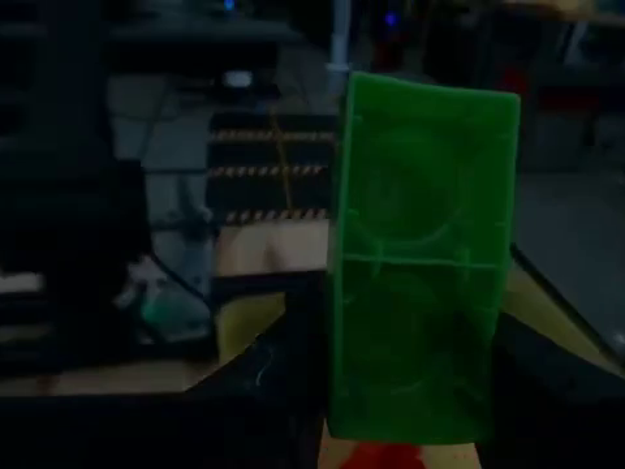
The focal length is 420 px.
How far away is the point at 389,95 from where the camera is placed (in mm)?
71

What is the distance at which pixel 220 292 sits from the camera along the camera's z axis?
0.370 m

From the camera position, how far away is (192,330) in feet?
1.113

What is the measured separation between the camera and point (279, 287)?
36.5cm

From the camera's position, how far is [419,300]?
71 mm

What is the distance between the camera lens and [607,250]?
1980mm

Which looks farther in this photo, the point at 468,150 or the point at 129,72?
the point at 129,72

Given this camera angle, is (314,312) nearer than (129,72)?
Yes

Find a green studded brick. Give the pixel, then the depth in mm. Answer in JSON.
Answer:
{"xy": [421, 254], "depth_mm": 71}

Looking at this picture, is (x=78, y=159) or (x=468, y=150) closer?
(x=468, y=150)

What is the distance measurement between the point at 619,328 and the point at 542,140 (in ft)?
4.945

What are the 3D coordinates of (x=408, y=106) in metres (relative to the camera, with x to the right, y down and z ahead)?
(0.016, -0.022, 0.071)

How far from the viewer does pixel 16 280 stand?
1.282 feet

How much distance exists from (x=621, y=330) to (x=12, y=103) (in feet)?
6.395

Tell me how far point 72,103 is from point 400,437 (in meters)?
0.310

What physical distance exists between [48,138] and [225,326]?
0.527 ft

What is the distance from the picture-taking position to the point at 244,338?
295 millimetres

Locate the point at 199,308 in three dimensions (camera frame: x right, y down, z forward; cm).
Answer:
(-9.1, 6.0, 35.3)
